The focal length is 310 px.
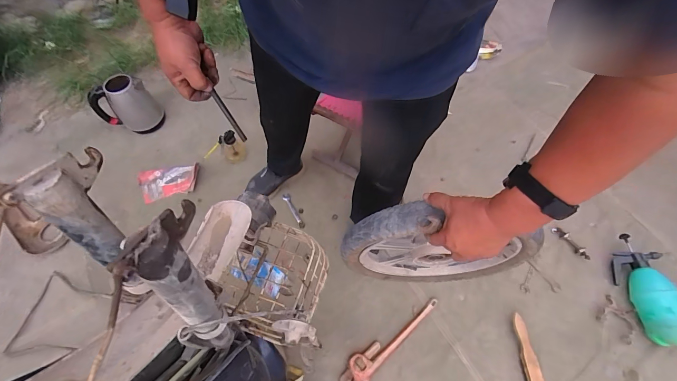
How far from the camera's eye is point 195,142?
1323mm

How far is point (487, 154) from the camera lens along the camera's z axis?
1.31m

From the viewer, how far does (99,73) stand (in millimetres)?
1360

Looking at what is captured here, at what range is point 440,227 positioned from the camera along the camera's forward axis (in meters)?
0.48

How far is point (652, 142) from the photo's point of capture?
269mm

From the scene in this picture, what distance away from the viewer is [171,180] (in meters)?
1.19

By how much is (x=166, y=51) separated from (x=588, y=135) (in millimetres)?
531

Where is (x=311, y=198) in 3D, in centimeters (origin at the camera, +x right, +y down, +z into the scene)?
(-10.3, 3.1, 117.5)

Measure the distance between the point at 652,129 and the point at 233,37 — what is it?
1501 mm

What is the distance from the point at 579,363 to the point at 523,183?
95.5 cm

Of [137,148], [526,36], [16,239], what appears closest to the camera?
[16,239]

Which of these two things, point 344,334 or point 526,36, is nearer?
point 344,334

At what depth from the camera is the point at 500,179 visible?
3.974 feet

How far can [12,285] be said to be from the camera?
980 millimetres

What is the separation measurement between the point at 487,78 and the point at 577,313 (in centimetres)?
101.4

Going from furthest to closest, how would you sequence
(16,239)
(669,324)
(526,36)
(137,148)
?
(526,36), (137,148), (16,239), (669,324)

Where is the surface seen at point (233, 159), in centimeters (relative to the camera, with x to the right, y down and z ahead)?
(-41.3, -12.4, 121.9)

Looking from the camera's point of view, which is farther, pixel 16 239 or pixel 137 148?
pixel 137 148

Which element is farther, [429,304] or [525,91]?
[525,91]

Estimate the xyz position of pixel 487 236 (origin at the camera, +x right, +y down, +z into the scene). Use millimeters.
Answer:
(196, 61, 407)

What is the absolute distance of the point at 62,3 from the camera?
135.5 cm

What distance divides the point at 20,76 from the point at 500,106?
2.10 meters

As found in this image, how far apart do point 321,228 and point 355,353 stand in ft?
1.36
